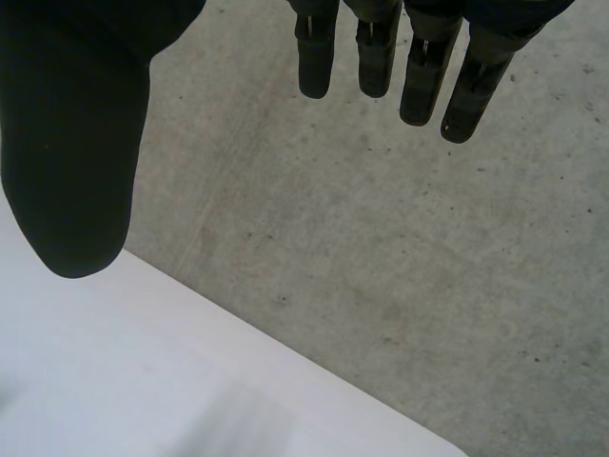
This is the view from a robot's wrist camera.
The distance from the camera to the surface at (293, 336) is 70.5 cm.
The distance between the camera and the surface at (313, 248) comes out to 68.3 cm.
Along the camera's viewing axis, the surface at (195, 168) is 70.7 cm out.
